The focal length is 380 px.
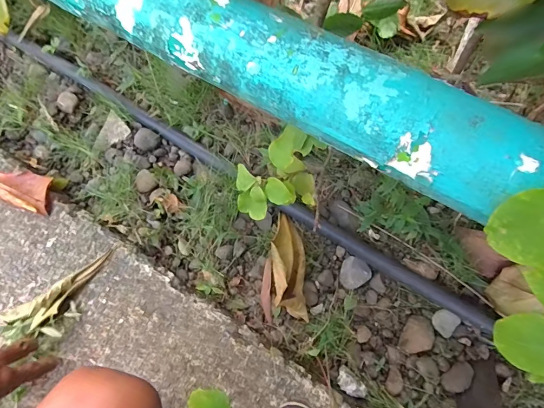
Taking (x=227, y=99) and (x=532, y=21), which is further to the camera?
(x=227, y=99)

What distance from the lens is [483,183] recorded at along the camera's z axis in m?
0.192

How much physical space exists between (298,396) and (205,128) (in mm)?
447

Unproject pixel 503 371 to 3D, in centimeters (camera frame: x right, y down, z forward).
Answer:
(32.9, 23.8, 53.4)

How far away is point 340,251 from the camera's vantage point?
59.2 cm

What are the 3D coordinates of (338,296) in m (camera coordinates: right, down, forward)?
(0.101, 0.140, 0.569)

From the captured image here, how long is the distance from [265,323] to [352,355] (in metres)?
0.130

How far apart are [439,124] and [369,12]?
0.543 meters

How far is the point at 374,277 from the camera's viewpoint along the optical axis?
57.4 centimetres

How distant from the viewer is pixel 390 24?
72.5 cm

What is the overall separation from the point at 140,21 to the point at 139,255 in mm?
384

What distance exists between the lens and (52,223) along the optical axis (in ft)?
1.913

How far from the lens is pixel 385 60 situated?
21.2 cm

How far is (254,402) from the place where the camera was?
0.474 m

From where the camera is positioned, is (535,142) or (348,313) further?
(348,313)

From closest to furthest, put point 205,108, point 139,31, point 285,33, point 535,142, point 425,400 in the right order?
point 535,142, point 285,33, point 139,31, point 425,400, point 205,108

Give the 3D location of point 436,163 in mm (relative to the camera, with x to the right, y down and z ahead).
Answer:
(87, -22, 199)

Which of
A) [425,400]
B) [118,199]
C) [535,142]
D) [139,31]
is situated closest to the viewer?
[535,142]

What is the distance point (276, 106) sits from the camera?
23.5 centimetres

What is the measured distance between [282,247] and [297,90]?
1.168 ft

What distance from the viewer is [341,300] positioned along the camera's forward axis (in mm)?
569

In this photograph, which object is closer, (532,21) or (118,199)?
(532,21)

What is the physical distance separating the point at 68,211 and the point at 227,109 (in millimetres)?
313
